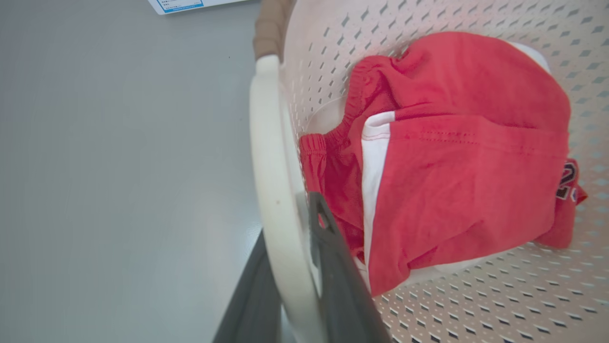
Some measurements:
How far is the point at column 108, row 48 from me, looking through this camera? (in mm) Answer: about 345 millimeters
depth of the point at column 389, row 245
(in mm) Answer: about 156 millimeters
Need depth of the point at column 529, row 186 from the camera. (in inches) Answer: about 6.3 inches
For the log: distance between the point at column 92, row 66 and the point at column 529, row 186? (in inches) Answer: about 21.3 inches
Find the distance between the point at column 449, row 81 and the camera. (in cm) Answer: about 16.4 centimeters
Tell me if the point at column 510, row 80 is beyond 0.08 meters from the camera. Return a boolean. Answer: true
